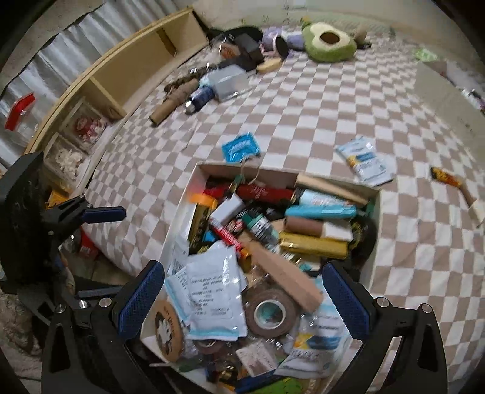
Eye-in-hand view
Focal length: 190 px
1. Could a parallel gripper set to 10 centimeters close around the blue packet near x=243, y=147? Return a boolean.
True
2. When you look at this picture and think about how far things are from the camera, which would you say is nearer, the blue packet near x=243, y=147 or the cardboard box near x=276, y=178?
cardboard box
